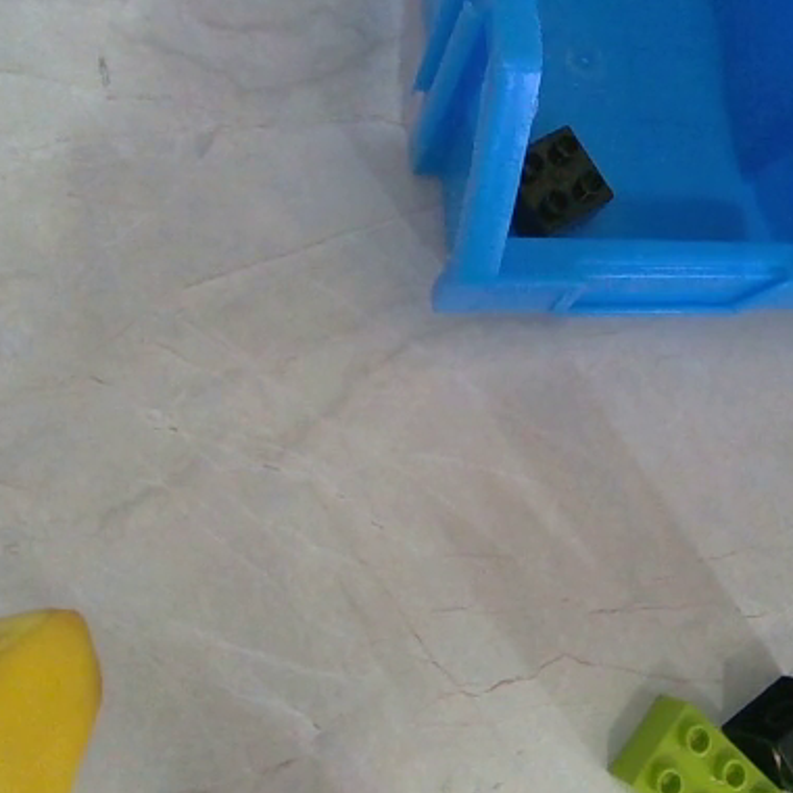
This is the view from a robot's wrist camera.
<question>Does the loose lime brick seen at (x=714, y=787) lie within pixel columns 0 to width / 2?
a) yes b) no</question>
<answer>b</answer>
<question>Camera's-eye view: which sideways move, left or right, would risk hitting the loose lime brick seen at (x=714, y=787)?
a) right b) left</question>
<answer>a</answer>
